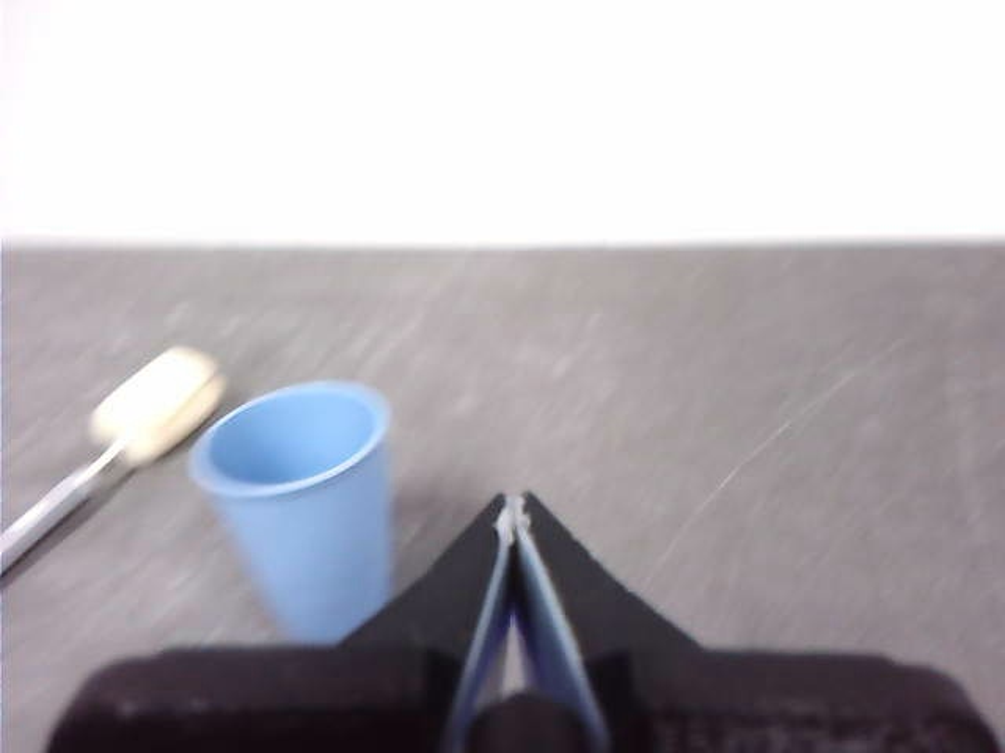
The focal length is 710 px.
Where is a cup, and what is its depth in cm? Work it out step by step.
Pixel: (300, 502)
Opposite edges: (239, 552), (389, 466)
Span in pixels = √((389 − 239)² + (552 − 466)²) = 173 px
Actual span ≈ 7.7 cm
Depth = focal length × actual span / span in pixels = 710 × 7.7 / 173 = 31.6 cm
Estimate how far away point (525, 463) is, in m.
0.457
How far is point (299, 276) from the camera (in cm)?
76.6
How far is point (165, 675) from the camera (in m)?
0.055
